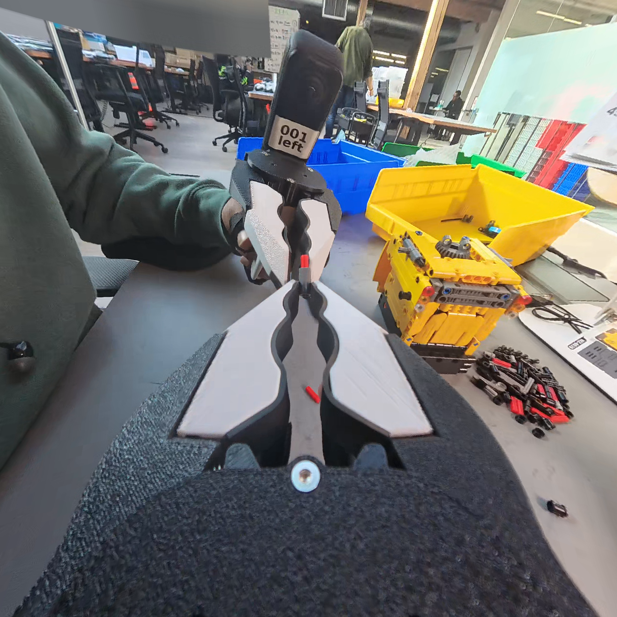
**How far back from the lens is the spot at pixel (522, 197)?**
~48.7 cm

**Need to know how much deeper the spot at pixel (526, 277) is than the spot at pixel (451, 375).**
~17.3 cm

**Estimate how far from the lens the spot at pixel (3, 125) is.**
~18.7 cm

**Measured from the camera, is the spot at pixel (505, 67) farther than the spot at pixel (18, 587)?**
Yes

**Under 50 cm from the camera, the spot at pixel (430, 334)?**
Yes

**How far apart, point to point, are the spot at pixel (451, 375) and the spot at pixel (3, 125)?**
~41.7 cm

